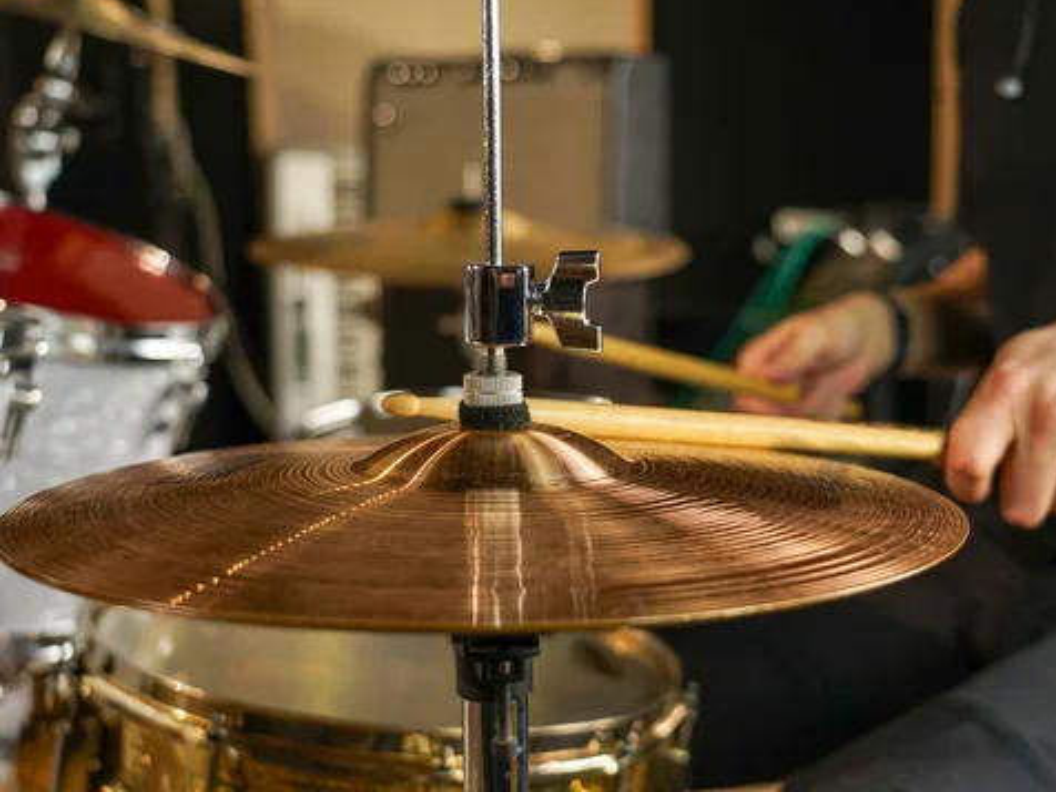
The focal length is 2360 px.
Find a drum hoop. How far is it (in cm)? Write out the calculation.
Location: (384, 735)
Endpoints: (83, 668), (668, 717)
Apparent span = √((668 - 83)² + (717 - 668)²) = 587 px
Physical span ≈ 30.9 cm
Depth = focal length × physical span / apparent span = 2360 × 30.9 / 587 = 124.2 cm
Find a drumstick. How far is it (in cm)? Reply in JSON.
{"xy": [730, 427], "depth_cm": 123.2}
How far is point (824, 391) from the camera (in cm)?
165.1
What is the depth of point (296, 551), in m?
1.01
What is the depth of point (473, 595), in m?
0.97
